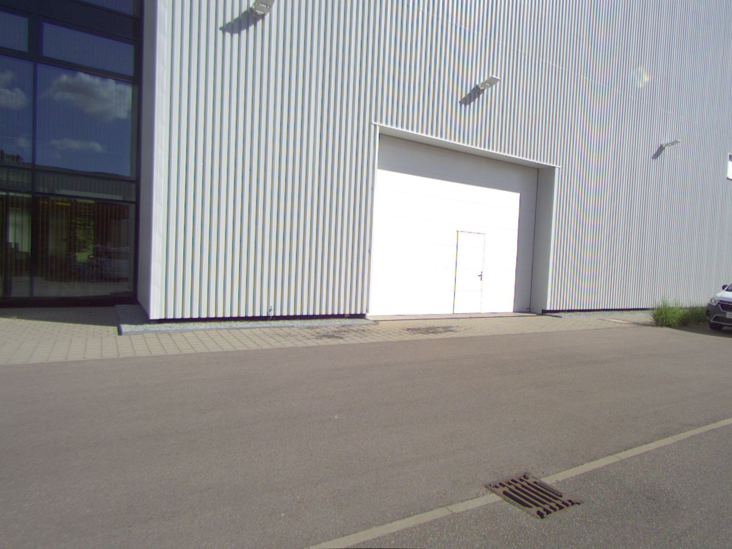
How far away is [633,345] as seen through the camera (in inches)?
358

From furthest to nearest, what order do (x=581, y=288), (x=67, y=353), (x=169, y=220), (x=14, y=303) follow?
1. (x=581, y=288)
2. (x=14, y=303)
3. (x=169, y=220)
4. (x=67, y=353)

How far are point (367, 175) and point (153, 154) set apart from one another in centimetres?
445

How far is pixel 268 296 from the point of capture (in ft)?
30.7

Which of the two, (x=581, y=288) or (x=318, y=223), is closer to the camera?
(x=318, y=223)

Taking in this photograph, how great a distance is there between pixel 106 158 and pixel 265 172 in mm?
4743

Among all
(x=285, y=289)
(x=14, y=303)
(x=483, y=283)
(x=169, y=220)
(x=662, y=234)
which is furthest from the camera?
(x=662, y=234)

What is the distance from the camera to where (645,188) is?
16.4 meters

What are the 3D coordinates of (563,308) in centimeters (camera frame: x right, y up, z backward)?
(645, -105, -1453)

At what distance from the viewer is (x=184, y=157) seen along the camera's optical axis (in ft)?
27.7

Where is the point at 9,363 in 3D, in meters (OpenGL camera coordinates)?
(-4.33, -1.04, -5.56)

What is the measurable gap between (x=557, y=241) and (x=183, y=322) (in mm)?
11038

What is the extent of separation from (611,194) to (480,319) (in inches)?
300

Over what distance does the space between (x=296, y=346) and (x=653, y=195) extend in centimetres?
1561

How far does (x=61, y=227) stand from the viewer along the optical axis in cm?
1070

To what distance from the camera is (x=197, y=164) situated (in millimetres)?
8524

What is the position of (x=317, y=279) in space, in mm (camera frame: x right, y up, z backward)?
(-1063, -103, -9910)

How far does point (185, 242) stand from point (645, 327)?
11.2 metres

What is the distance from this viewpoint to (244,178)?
8974 mm

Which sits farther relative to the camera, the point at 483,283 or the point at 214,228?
the point at 483,283

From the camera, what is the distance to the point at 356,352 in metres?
7.16

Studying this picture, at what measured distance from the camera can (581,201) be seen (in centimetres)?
1447

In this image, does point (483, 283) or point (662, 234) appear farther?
point (662, 234)
